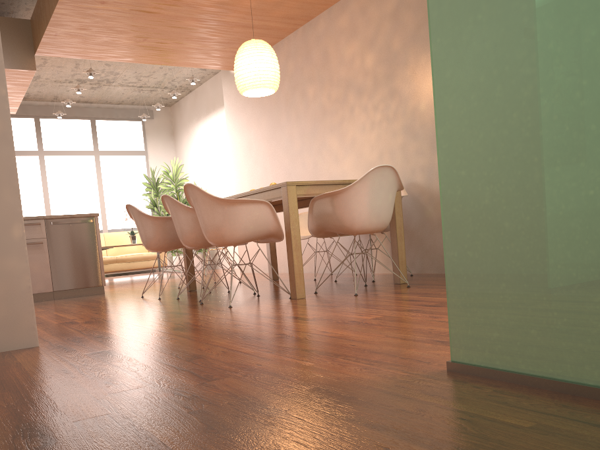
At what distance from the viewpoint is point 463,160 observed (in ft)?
5.18

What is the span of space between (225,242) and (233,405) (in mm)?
2587

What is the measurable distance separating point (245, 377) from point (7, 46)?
6.37 meters

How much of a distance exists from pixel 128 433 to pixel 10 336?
1754 mm

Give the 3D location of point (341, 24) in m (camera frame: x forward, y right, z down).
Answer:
(6.23, 0.42, -2.03)

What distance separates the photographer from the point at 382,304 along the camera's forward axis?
3.30m

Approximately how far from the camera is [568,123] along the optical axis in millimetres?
1327

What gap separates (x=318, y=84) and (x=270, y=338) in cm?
465

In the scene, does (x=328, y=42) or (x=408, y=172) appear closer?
(x=408, y=172)

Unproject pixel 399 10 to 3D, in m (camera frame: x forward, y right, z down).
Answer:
(5.50, 0.89, -1.91)

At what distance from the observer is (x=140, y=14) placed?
6036 mm

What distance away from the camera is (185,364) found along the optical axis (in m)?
2.04

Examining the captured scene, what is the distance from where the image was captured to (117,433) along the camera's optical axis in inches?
50.9

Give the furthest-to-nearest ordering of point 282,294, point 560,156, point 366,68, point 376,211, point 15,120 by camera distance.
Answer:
point 15,120
point 366,68
point 282,294
point 376,211
point 560,156

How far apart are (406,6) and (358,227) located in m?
2.43

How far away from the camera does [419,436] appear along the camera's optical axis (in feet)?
3.69

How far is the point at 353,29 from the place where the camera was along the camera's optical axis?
606 cm

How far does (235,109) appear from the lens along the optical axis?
835 cm

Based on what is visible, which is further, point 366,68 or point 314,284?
point 366,68

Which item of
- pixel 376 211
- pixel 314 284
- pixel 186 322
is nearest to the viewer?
pixel 186 322

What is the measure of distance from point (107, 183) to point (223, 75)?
4216 millimetres

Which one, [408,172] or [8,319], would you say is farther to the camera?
[408,172]

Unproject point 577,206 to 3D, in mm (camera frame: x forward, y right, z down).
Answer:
(1313, 610, -39)
